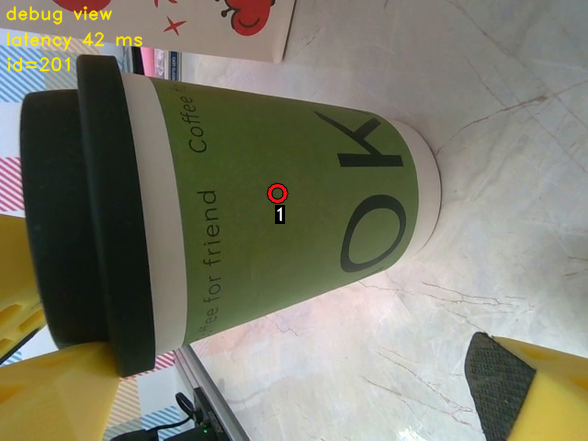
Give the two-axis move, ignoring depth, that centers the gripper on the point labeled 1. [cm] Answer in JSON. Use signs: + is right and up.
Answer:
{"right_cm": -0.5, "up_cm": 3.9}
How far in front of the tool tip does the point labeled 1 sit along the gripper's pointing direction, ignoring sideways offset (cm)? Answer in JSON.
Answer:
{"result_cm": 1.6}
